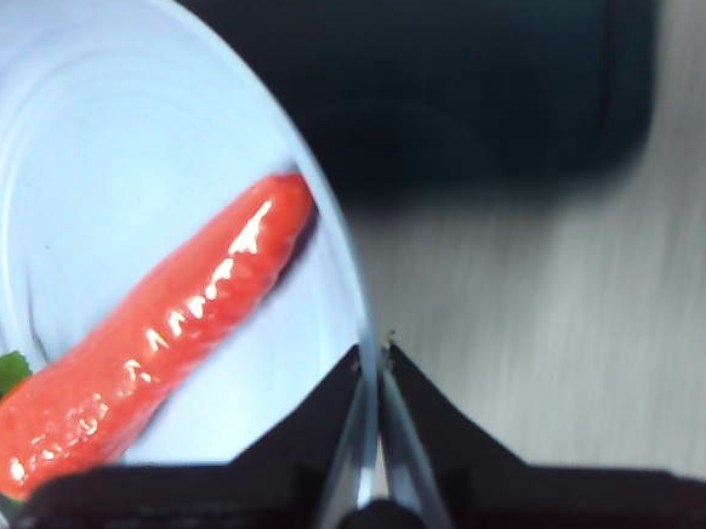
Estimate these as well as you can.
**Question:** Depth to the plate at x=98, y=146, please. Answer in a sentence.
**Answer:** Judging by eye, the plate at x=98, y=146 is 17.7 cm from the camera.

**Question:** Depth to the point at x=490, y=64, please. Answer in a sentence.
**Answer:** Judging by eye, the point at x=490, y=64 is 19.0 cm from the camera.

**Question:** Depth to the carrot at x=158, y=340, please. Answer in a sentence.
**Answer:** Judging by eye, the carrot at x=158, y=340 is 16.6 cm from the camera.

